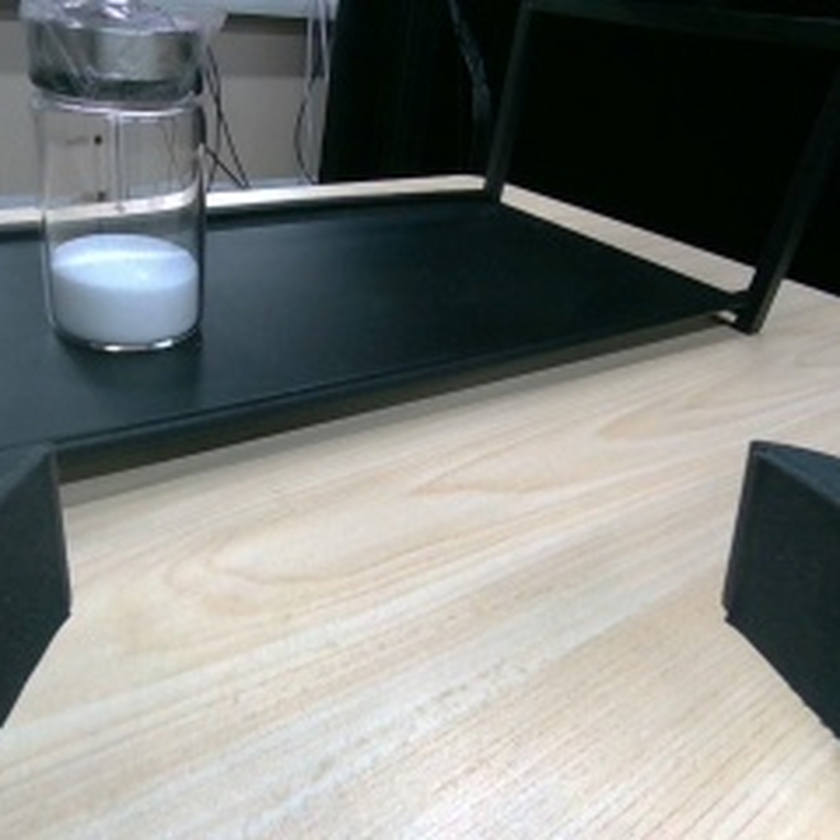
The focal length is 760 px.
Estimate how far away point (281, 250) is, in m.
0.39
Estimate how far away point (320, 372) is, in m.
0.28
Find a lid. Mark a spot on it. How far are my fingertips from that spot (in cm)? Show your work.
Where the fingertips would meet: at (396, 471), depth ≈ 11.4 cm
Lid: at (113, 47), depth ≈ 22.4 cm
Ahead = object depth - fingertip depth = 22.4 - 11.4 = 11.0 cm
Right of the fingertips ≈ -7.4 cm
Down from the fingertips ≈ -11.8 cm
Total distance = √(ahead² + right² + down²) = √(11.0² + (-7.4)² + (-11.8)²) = 17.7 cm
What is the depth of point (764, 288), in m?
0.37
